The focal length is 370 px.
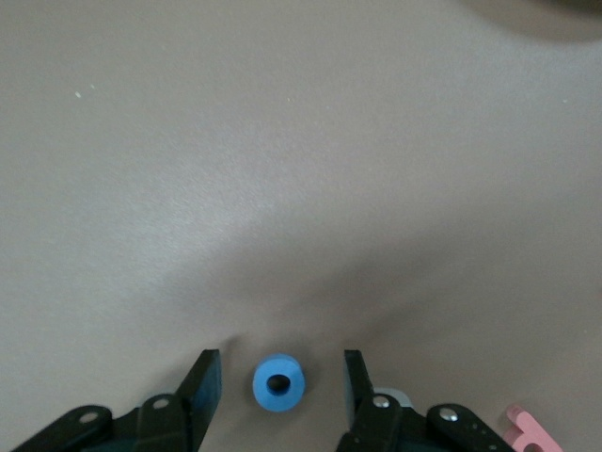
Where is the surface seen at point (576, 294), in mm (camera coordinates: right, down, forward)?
(147, 35, 195)

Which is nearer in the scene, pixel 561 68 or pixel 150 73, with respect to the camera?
pixel 150 73

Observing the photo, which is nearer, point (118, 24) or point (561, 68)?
point (118, 24)

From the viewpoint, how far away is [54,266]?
171 mm

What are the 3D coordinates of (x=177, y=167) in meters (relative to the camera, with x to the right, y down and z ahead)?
(-0.062, -0.031, 0.177)

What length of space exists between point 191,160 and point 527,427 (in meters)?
0.217

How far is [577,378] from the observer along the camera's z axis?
19.4 centimetres

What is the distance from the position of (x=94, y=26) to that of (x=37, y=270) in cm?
12.0

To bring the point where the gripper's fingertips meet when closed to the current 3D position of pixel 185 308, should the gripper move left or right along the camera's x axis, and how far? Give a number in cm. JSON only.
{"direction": "left", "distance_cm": 4.7}

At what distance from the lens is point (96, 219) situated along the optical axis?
0.567ft

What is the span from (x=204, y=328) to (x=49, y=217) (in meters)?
0.090

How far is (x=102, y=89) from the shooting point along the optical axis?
17.5 centimetres

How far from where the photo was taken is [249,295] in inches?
7.04

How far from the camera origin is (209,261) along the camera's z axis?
17.7cm

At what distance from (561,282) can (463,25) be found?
0.148 metres

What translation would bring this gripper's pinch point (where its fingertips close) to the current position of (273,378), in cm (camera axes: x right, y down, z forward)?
(-0.5, 1.0, 1.3)

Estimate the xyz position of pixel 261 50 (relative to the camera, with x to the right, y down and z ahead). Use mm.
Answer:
(-22, -91, 183)

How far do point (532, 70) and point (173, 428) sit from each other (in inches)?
9.24

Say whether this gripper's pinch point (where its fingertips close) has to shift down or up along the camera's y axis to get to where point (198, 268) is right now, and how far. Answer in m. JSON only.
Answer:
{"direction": "up", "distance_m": 0.043}

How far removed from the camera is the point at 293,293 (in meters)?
0.181

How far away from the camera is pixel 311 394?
18.1cm

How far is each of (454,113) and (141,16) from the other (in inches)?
6.55

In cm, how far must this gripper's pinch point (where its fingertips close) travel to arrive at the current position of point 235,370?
2.7

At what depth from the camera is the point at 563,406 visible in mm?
193
